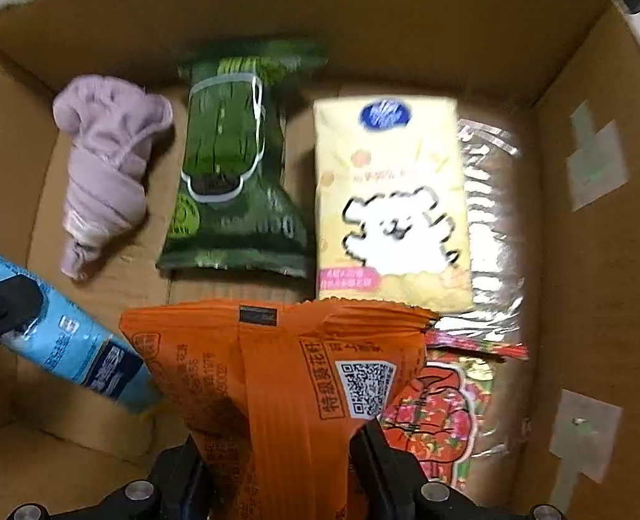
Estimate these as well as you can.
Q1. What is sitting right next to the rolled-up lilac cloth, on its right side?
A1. A dark green packet is next to the lilac cloth.

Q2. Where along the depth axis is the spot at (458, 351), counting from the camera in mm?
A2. The distance from the camera to the spot at (458, 351) is 146 mm.

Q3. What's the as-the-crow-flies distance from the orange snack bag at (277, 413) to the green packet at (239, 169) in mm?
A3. A straight line from the orange snack bag at (277, 413) to the green packet at (239, 169) would be 110 mm long.

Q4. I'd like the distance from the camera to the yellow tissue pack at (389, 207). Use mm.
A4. The yellow tissue pack at (389, 207) is at a depth of 138 mm.

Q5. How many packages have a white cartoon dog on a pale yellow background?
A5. There is one such package.

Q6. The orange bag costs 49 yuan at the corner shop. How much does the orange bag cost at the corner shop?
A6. It costs 49 yuan.

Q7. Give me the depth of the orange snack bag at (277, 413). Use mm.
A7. The estimated depth of the orange snack bag at (277, 413) from the camera is 73 mm.

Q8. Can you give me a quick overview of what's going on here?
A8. A cardboard box holds a mix of items, including a lilac rolled cloth, a green packet, a pale yellow pack with a cartoon dog, a blue package and a red patterned packet. In front, a black gripper is around an orange bag.

